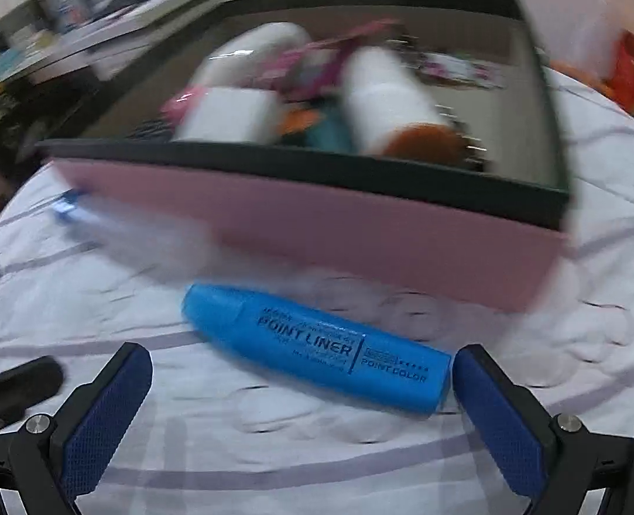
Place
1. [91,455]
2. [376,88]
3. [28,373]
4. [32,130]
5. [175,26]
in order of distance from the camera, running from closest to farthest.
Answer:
[91,455] → [28,373] → [376,88] → [175,26] → [32,130]

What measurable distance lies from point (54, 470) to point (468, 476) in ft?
0.37

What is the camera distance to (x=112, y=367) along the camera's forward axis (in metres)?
0.09

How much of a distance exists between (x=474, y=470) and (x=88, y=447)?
0.11 metres

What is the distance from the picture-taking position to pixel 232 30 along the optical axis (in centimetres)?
30.5

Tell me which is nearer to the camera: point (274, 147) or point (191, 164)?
point (274, 147)

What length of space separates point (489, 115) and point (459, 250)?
0.13 metres

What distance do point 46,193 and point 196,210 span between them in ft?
0.61

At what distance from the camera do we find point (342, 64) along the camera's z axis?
178 mm

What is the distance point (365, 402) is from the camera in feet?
0.38

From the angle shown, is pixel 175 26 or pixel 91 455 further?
pixel 175 26

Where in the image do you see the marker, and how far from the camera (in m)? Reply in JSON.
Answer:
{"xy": [318, 348], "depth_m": 0.115}

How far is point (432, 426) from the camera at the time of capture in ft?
0.34

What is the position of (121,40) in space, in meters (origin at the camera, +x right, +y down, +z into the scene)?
(-0.514, -0.575, 0.727)

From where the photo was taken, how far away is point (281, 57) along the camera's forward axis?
174 mm

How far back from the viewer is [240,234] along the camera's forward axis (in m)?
0.16

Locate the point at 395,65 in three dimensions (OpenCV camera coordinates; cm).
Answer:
(4.3, -10.1, 16.9)

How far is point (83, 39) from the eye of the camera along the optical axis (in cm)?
76.0
